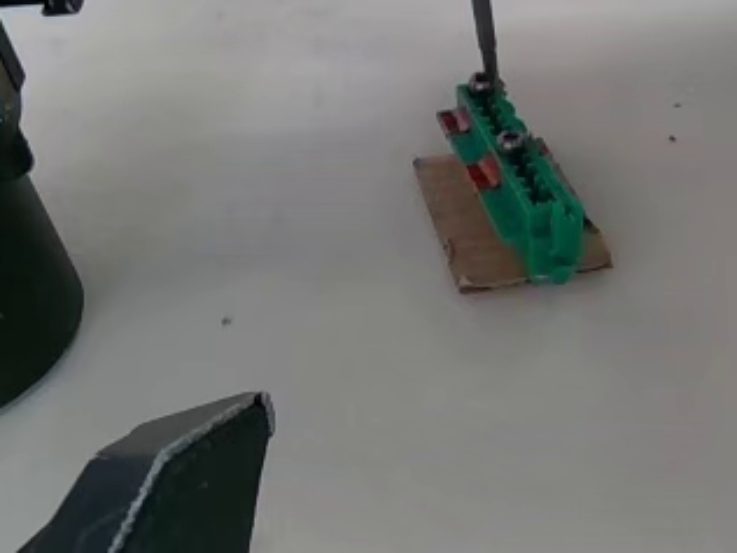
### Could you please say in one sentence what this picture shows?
It shows a close view of a green plastic part on a piece of cardboard on a pale surface, with dark gripper parts at the edge of the view.

### How far is the small green block located at 521,201 from where the picture was taken (mm)? Just the number.
161

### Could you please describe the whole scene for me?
A green plastic piece with metal screws on top rests on a flat piece of brown cardboard, on a pale surface with a few dark specks. A thin dark rod reaches down to one end of the green piece. Dark parts, likely belonging to the gripper, show at the left and bottom of the view.

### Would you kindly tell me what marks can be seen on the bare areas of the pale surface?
A few small dark specks

